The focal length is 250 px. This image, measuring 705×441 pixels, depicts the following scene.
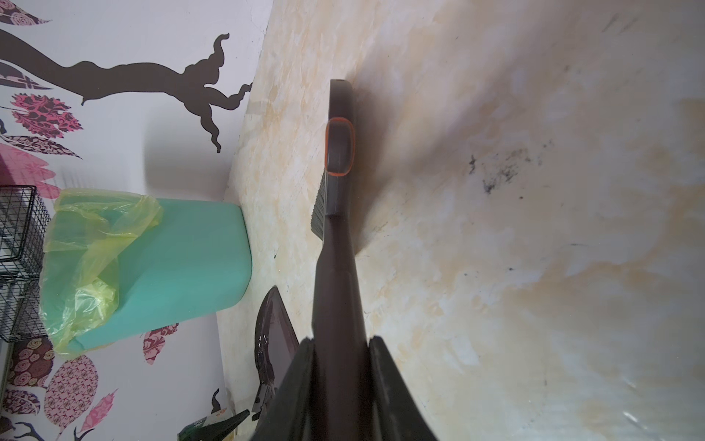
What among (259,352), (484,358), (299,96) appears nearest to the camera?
(484,358)

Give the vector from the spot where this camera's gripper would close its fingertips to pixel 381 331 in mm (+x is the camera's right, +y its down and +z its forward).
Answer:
(33, 43, 108)

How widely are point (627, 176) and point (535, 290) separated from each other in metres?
0.056

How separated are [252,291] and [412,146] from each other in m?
0.420

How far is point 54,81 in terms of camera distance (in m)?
0.397

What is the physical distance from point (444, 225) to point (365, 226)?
0.075 metres

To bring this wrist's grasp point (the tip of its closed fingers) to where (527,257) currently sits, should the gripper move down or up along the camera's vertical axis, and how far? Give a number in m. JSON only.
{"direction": "up", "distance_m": 0.028}

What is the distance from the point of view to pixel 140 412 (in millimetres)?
637

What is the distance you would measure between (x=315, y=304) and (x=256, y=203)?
1.250 feet

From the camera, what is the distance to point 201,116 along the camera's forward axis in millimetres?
531

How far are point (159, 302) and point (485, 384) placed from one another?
17.23 inches

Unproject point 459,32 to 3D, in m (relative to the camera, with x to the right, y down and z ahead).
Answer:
(0.070, -0.098, 0.147)

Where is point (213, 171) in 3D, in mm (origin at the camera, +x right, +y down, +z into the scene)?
(-334, -92, 645)

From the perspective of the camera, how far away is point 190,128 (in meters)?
0.544

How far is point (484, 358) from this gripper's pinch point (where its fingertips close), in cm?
9.6

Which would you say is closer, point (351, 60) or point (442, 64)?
point (442, 64)

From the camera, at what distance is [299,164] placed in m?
0.314

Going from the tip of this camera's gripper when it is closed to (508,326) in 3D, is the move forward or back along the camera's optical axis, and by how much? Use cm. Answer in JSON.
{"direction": "forward", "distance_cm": 3.4}

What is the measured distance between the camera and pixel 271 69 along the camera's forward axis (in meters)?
0.387

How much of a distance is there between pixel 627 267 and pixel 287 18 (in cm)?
40.2

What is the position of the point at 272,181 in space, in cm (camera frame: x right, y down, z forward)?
(-10.9, -4.1, 38.9)

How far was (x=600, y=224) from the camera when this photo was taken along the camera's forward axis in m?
0.101

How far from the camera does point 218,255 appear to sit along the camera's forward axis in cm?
44.1

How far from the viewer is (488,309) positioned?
0.136 m

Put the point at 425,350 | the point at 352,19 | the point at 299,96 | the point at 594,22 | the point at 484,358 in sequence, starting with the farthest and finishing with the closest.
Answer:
the point at 299,96 > the point at 352,19 > the point at 425,350 > the point at 484,358 > the point at 594,22

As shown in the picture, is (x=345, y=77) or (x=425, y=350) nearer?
(x=425, y=350)

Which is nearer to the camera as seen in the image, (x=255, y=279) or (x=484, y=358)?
(x=484, y=358)
